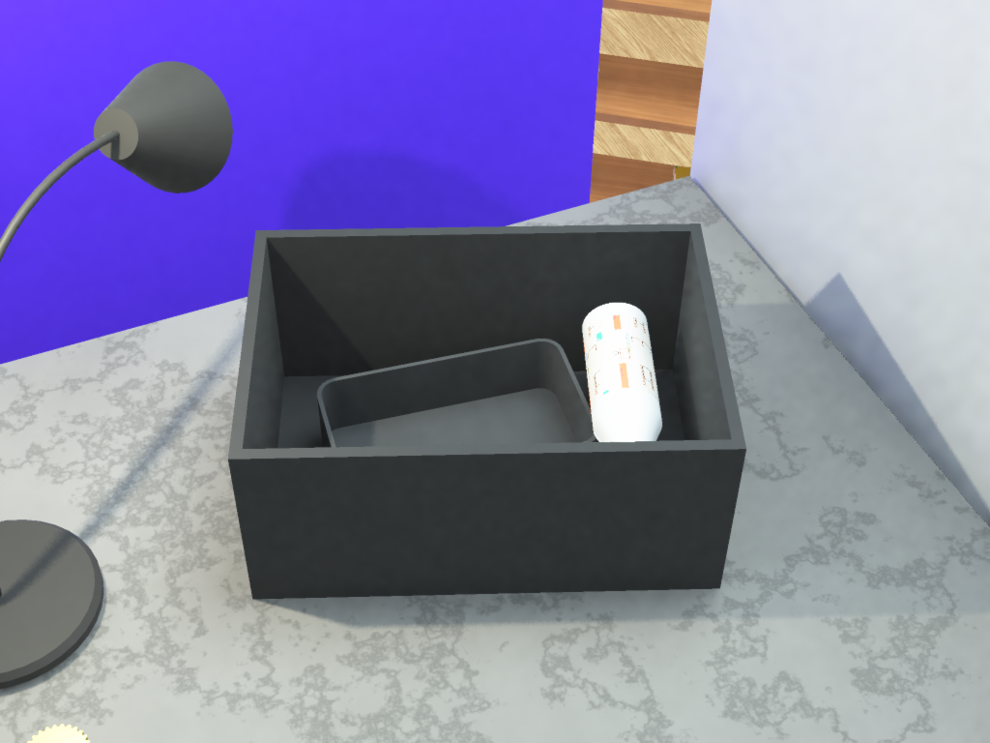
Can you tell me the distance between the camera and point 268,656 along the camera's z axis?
1.176m

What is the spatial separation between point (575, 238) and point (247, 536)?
37.6 cm

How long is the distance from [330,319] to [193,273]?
0.451m

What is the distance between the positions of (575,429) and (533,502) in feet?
0.637

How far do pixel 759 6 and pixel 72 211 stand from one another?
0.751 metres

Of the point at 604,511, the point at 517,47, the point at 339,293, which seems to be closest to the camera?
the point at 604,511

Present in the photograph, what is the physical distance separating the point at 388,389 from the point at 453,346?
0.270ft

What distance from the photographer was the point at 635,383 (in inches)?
48.58

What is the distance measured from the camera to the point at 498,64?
5.636ft

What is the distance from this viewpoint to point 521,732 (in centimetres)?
113.0

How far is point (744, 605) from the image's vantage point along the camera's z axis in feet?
3.984

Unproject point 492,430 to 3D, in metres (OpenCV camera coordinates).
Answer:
(-0.002, 0.053, 1.339)

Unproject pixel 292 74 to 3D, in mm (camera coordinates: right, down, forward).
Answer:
(-218, -318, 1613)

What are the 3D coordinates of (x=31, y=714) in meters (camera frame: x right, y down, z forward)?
(-0.351, 0.259, 1.137)

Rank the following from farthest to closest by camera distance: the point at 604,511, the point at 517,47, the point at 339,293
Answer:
the point at 517,47
the point at 339,293
the point at 604,511

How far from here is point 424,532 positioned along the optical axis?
3.811ft

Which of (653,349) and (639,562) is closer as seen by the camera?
(639,562)

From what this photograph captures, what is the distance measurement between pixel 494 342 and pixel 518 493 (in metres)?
0.264

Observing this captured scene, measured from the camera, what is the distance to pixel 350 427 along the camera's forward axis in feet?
4.400

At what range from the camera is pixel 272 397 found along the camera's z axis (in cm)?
129.1

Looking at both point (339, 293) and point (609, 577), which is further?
point (339, 293)

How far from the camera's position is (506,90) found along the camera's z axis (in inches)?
68.81
